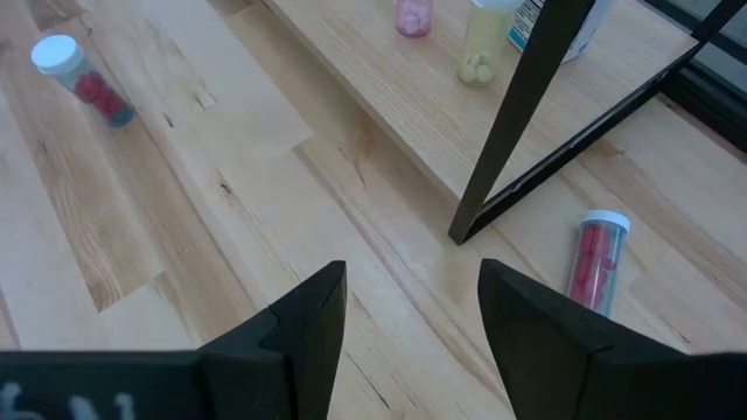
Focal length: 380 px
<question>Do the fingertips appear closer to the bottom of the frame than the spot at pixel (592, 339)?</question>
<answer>no</answer>
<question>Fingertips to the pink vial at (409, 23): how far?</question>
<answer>approximately 19.4 cm</answer>
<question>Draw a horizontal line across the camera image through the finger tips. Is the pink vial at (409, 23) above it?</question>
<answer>yes</answer>
